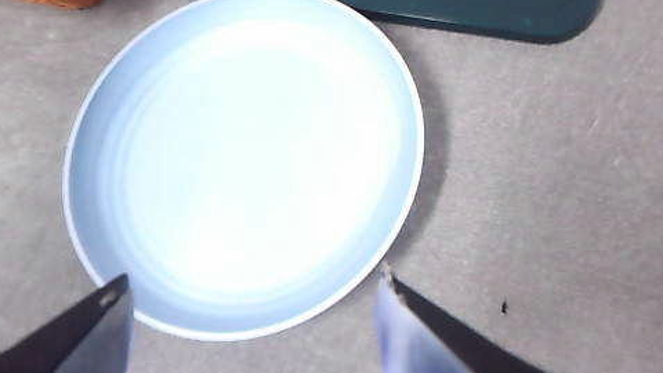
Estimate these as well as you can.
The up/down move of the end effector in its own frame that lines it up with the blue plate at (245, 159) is 2 inches down.
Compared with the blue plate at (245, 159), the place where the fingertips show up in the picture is lower.
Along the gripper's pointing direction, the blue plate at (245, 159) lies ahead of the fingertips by 9 inches.
